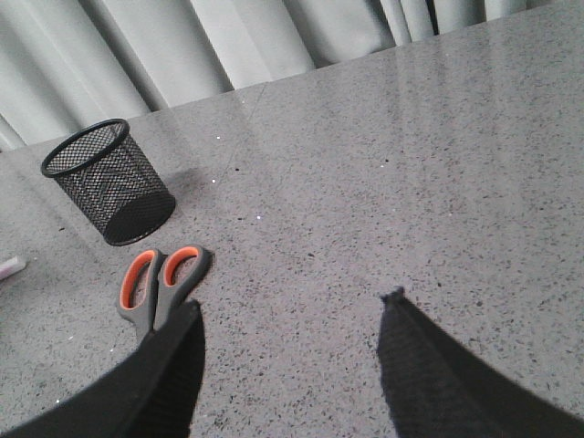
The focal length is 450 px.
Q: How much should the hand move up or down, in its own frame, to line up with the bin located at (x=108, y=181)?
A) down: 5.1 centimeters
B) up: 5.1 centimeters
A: A
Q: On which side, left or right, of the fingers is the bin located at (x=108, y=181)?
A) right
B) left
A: B
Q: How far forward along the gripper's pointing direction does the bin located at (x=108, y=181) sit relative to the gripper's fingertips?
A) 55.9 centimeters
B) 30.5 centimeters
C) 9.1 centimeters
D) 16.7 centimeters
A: B
